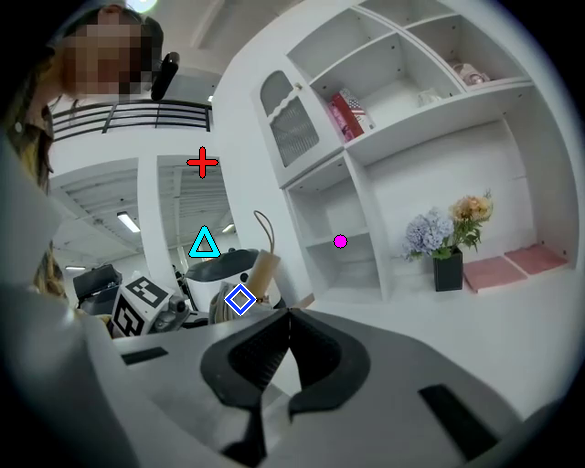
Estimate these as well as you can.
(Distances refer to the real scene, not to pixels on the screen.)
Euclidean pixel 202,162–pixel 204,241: 4.29 metres
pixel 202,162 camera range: 1.48 metres
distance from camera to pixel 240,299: 0.15 metres
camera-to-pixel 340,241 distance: 0.68 metres
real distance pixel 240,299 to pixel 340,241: 0.62 metres
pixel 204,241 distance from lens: 4.90 metres
